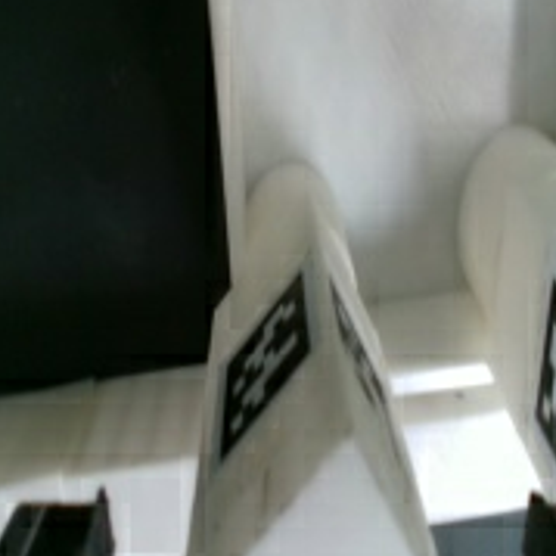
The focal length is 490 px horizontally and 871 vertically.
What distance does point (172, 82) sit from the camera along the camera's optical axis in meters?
0.139

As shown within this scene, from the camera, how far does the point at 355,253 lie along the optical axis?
153 millimetres

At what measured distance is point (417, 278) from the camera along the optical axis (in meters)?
0.156

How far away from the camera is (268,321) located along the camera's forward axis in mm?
99

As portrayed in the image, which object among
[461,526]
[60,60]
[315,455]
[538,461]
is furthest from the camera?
[461,526]

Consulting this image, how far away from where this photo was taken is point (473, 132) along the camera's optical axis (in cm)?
14.6

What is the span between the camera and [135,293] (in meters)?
0.153

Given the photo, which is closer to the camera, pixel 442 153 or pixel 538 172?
pixel 538 172

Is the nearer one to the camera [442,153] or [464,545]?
[442,153]

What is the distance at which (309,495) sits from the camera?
65 millimetres

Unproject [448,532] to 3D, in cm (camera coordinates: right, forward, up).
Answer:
(6.3, 18.1, -5.3)

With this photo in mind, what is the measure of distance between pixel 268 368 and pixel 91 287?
8.4 cm

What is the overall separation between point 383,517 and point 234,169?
68 mm

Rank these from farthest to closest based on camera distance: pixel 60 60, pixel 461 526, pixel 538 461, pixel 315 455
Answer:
1. pixel 461 526
2. pixel 60 60
3. pixel 538 461
4. pixel 315 455

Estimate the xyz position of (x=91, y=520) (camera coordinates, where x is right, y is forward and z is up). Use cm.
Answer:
(-2.8, 7.6, -2.1)

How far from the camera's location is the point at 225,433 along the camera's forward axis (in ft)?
0.291

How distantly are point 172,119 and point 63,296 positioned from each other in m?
0.047

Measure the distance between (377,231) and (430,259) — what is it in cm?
1.8

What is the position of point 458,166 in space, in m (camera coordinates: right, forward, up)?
(0.055, 0.148, 0.019)

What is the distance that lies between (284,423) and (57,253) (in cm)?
10.1

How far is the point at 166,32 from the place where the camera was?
136mm

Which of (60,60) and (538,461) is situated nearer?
(538,461)

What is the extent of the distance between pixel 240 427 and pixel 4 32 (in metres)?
0.098
